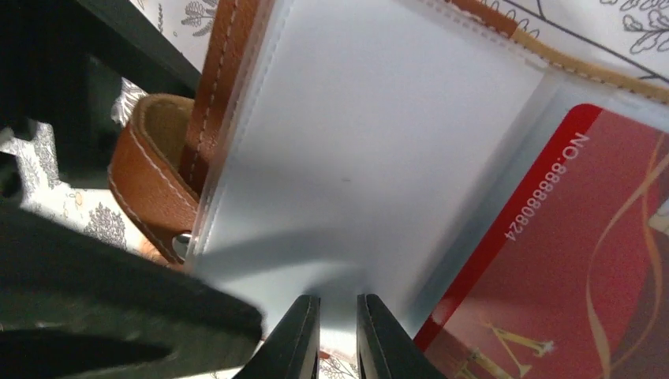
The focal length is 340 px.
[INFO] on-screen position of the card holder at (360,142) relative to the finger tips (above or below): Above.
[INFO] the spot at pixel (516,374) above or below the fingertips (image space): Below.
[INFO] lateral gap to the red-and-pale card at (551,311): Right 1.8 in.
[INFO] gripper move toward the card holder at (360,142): Right 0.1 in, up 1.9 in, forward 0.1 in.
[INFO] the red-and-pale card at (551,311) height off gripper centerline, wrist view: Up 0.6 in.
